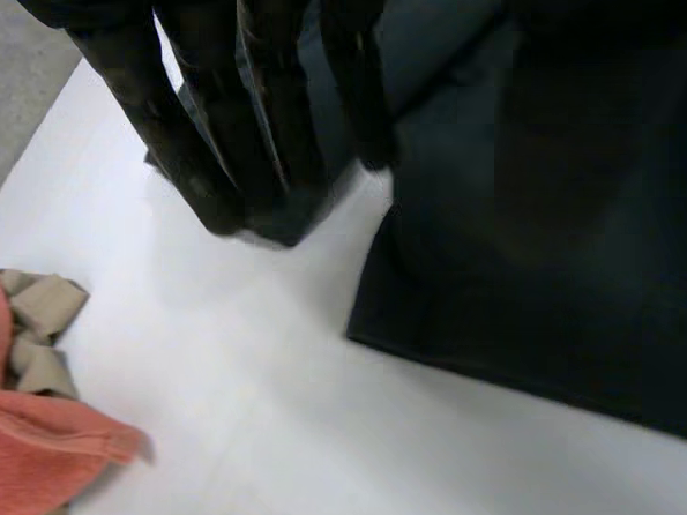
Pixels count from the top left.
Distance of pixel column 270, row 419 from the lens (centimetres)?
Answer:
23.1 centimetres
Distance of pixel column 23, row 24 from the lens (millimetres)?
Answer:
548 millimetres
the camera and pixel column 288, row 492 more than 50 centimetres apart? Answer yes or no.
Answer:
no
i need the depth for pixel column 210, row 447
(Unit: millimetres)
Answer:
244 millimetres
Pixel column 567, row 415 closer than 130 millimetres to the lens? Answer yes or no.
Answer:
no
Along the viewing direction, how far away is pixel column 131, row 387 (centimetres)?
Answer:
29.7 centimetres
